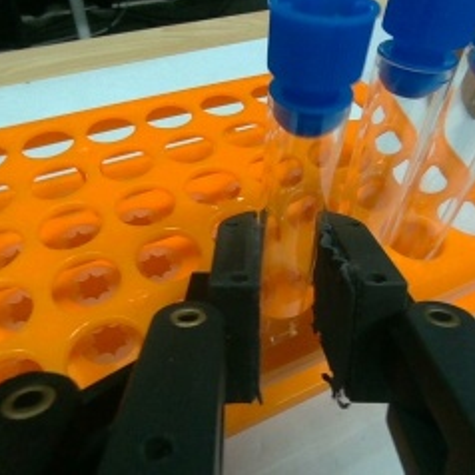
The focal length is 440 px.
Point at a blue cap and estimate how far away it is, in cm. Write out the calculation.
Location: (322, 24)
Endpoints: (268, 65), (362, 65)
Size in the image = 362 − 268 = 94 px
Actual size ≈ 1.2 cm
Depth = focal length × actual size / size in the image = 440 × 1.2 / 94 = 5.6 cm
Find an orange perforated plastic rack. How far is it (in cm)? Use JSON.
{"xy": [16, 236], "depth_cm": 12.6}
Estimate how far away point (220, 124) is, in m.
0.165
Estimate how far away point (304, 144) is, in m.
0.066
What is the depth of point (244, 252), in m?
0.084
